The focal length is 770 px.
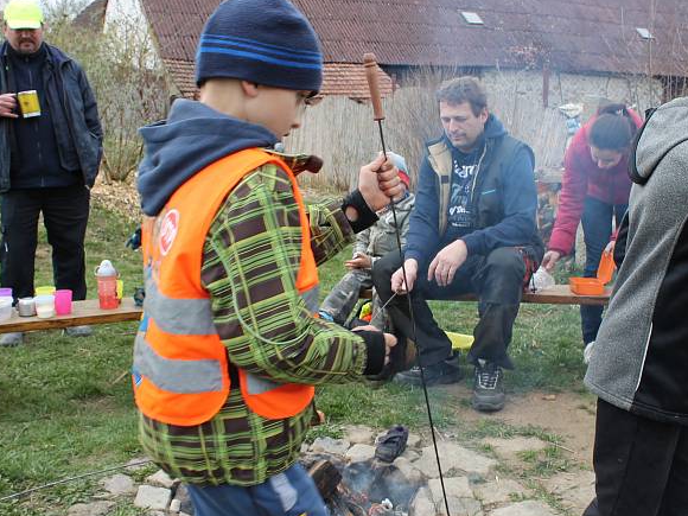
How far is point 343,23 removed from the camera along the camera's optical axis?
66.9 feet

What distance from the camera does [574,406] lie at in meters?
4.63

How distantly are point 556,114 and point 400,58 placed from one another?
9467 mm

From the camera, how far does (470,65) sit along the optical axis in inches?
589

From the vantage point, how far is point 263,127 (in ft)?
6.07

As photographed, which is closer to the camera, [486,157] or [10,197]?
[486,157]

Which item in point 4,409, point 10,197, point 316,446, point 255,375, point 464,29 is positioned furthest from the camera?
point 464,29

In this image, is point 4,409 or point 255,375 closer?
point 255,375

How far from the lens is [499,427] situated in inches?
169

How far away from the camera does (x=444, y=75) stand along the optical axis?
11698 millimetres

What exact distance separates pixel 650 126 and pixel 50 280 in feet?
22.5

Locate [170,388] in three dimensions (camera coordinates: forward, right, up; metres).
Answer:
(1.77, -0.39, -0.29)

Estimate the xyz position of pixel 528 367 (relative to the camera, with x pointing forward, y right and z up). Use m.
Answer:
(5.29, 1.28, -0.76)

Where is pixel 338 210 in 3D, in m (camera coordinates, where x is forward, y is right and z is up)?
(2.34, -0.02, 0.14)

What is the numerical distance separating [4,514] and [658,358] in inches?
111

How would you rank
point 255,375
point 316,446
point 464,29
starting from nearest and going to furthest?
point 255,375 < point 316,446 < point 464,29

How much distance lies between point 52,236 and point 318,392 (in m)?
2.60

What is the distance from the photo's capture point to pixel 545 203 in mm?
8442

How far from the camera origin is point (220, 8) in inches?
73.0

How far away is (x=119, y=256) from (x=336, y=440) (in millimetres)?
5412

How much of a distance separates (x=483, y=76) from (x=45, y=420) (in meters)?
11.3

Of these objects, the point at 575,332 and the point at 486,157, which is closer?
the point at 486,157

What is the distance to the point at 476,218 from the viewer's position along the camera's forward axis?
16.2 ft
